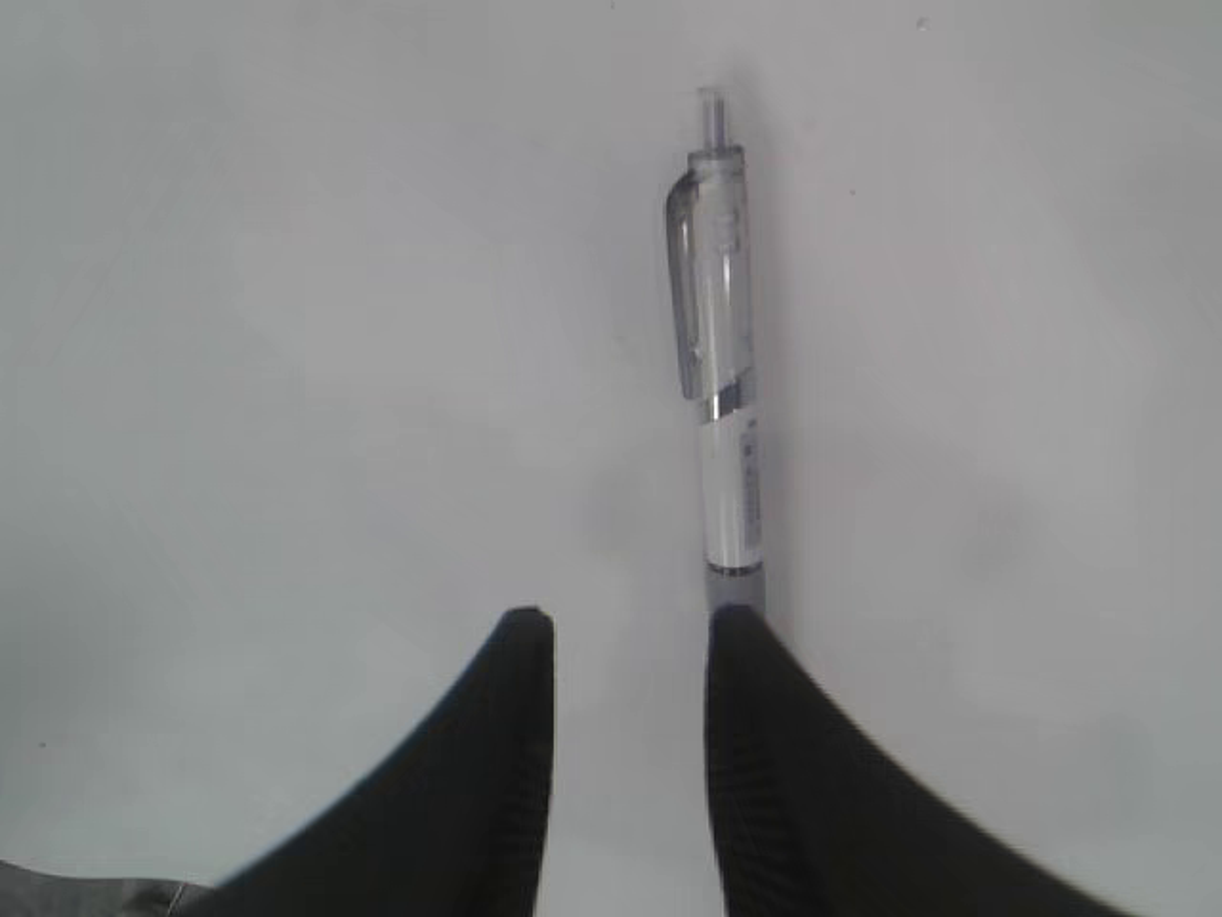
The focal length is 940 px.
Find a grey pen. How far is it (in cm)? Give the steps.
Pixel: (707, 201)
Edge pixels: (678, 354), (752, 350)
Apparent span = √((752 - 678)² + (354 - 350)²) = 74 px
Actual span ≈ 1.5 cm
Distance from the camera = focal length × actual span / apparent span = 940 × 1.5 / 74 = 19.1 cm
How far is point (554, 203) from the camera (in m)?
0.189
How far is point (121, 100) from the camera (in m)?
0.193
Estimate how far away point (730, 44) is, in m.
0.179
